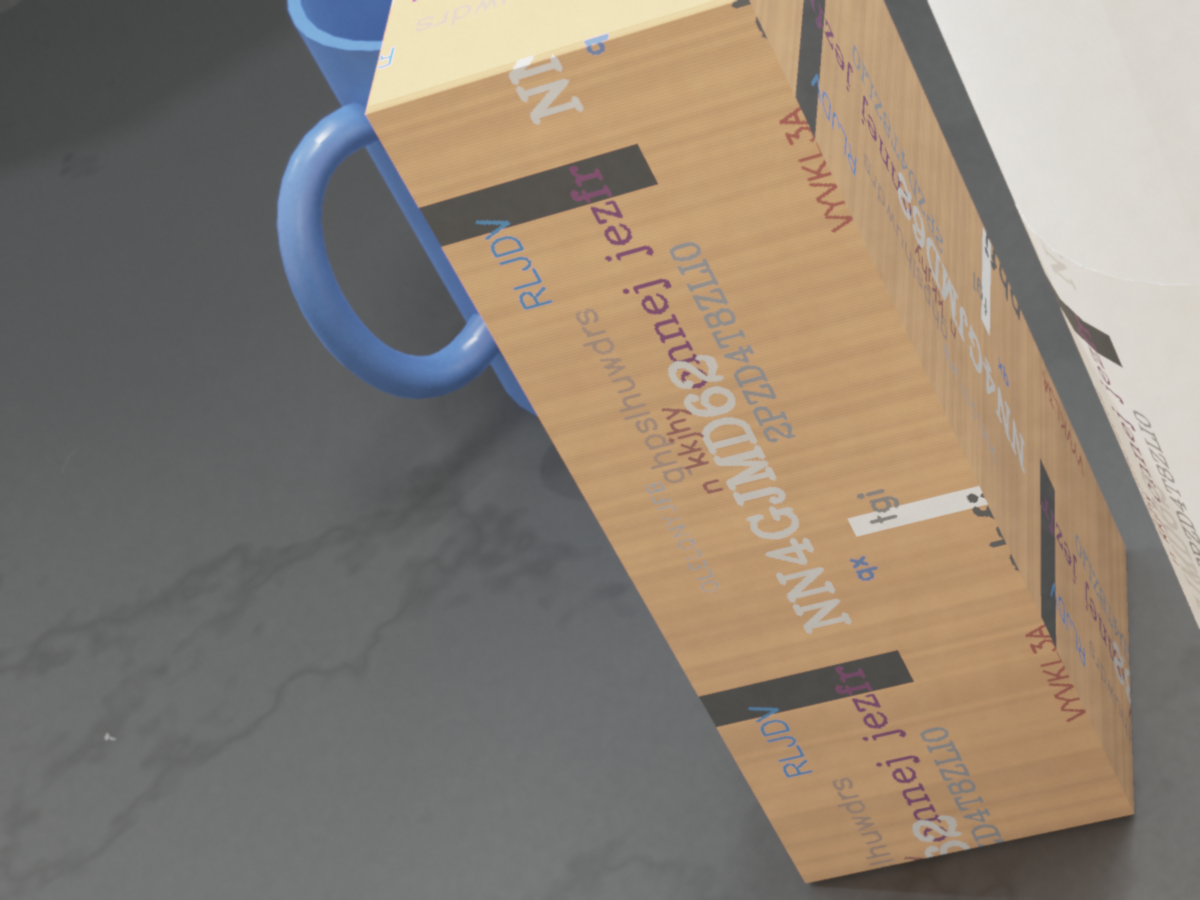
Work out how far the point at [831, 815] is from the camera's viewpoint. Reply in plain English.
The point at [831, 815] sits about 64.5 cm away.
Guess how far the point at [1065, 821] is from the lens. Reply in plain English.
Roughly 64.0 cm.
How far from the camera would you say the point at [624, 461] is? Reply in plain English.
Looks like 58.9 cm.
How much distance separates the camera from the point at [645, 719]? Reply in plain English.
71.4 cm, roughly.
